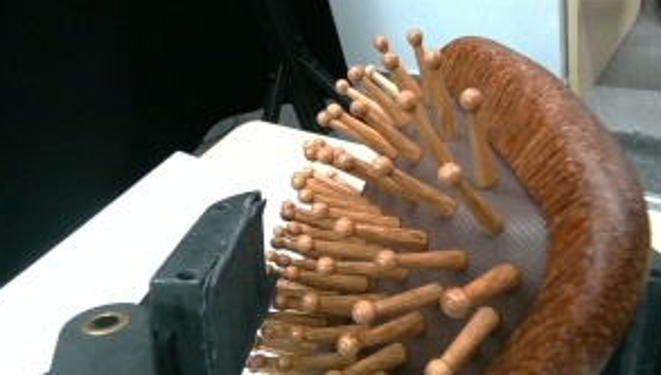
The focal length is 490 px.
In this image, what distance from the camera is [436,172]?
0.087m

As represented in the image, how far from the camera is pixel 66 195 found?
4.187ft

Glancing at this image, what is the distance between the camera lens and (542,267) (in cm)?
7.1

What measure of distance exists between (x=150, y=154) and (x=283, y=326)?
56.25 inches

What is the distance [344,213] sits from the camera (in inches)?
3.75

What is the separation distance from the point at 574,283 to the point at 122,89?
1.409 m

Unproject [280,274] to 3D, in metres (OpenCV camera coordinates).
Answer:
(-0.010, 0.017, 0.097)

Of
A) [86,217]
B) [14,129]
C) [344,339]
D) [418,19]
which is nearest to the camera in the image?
[344,339]

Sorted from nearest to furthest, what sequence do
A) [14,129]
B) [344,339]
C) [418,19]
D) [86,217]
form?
[344,339] → [14,129] → [86,217] → [418,19]

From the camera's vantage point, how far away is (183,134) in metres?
1.494

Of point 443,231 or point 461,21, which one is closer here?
point 443,231

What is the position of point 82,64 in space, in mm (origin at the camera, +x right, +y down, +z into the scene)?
(-605, -300, 1231)

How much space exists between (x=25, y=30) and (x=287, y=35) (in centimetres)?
63.5

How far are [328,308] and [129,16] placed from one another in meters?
1.382

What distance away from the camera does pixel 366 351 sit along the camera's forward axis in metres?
0.087

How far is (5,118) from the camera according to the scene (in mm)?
1133

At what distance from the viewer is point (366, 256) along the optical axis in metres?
0.091

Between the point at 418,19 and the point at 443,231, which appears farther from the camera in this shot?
the point at 418,19

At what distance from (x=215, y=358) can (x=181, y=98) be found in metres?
1.461

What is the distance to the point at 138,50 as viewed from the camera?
1.326 m

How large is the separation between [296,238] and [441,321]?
32mm

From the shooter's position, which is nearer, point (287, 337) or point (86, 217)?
point (287, 337)

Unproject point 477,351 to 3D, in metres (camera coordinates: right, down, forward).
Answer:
(0.022, 0.025, 0.073)
